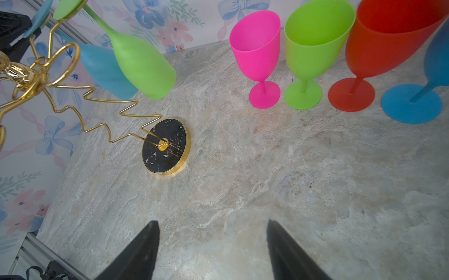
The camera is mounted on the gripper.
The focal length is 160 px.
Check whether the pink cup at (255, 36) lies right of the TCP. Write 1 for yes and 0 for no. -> 1
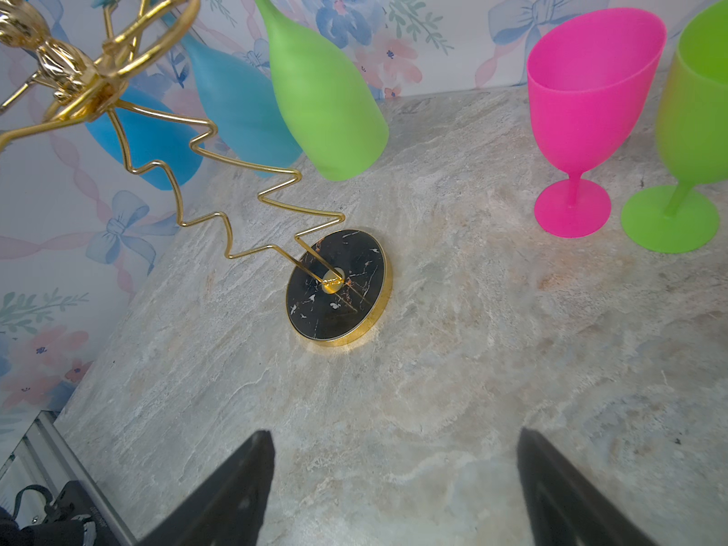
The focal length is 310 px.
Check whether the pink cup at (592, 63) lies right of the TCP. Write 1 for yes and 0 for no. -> 1
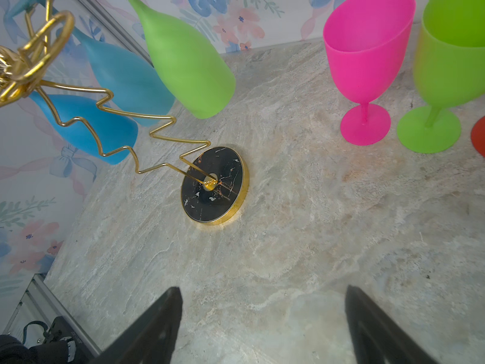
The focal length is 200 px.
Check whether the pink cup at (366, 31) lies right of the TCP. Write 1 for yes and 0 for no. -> 1
